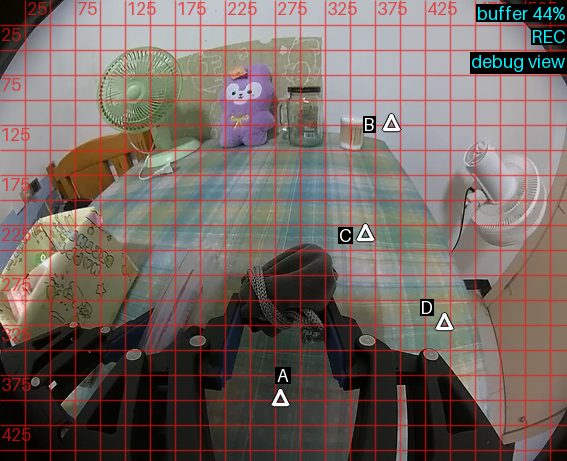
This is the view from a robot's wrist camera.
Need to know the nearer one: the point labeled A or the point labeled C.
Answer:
the point labeled A
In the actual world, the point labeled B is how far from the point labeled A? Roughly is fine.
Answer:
0.63 m
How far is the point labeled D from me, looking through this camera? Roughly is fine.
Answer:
0.15 m
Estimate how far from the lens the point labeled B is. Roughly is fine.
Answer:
0.47 m
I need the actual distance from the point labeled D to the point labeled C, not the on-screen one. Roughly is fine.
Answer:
0.13 m
